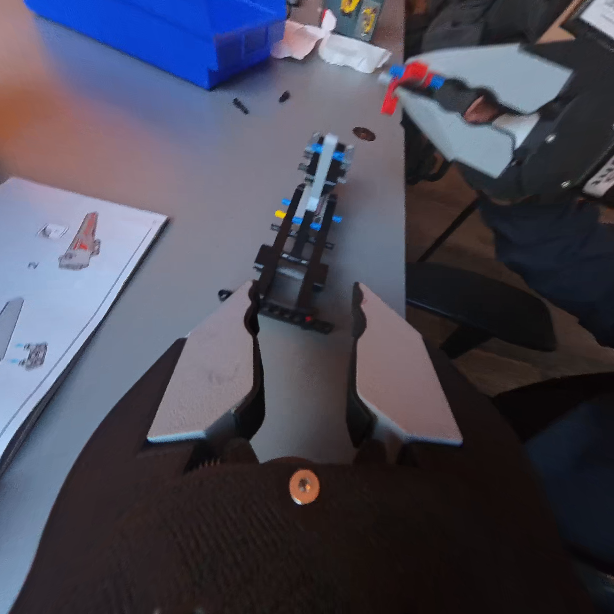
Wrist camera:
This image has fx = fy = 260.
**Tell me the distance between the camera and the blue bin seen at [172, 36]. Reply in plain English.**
About 30.2cm from the camera.

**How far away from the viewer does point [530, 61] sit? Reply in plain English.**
Point [530, 61] sits about 16.0cm away.

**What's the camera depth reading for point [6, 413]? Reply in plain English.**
About 13.7cm from the camera.

